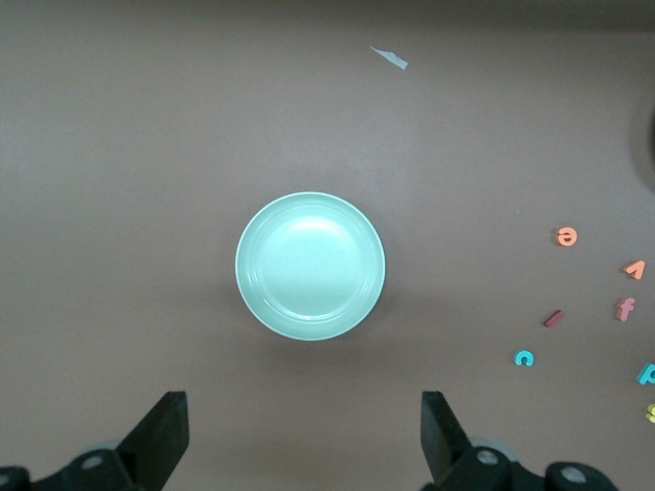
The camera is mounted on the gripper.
<question>If I'm looking through this camera, how far away is the small orange letter near (567, 235)? [mm]</question>
<answer>around 531 mm</answer>
<question>How wide should I open the fingers to get around the green plate near (310, 253)? [mm]</question>
<answer>around 195 mm</answer>
<question>Estimate, in the real 3D scene, the distance from the green plate near (310, 253) to the small orange letter near (567, 235). [mm]</question>
<answer>around 347 mm</answer>
